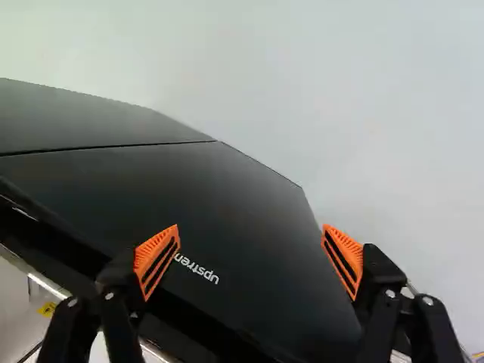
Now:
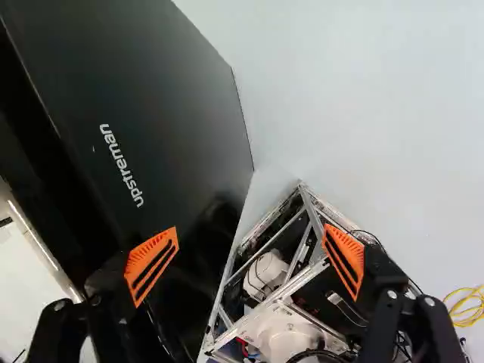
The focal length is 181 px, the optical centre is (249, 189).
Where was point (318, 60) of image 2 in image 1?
[295, 122]
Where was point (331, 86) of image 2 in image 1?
[313, 140]
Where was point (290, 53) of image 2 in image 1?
[270, 122]
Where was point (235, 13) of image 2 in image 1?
[219, 102]
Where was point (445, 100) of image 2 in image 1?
[428, 128]
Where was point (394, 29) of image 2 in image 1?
[357, 82]
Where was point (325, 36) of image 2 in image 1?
[297, 103]
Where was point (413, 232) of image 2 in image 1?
[439, 259]
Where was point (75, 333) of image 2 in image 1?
on the gripper
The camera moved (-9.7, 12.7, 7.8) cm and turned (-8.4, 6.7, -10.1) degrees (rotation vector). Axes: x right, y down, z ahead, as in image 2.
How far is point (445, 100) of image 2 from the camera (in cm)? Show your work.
Same point in image 1: (428, 128)
Lens distortion: too large to triangulate
Estimated depth: about 70.9 cm
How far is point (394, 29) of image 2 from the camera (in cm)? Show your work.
Same point in image 1: (357, 82)
Lens distortion: too large to triangulate
Estimated depth: about 64.7 cm
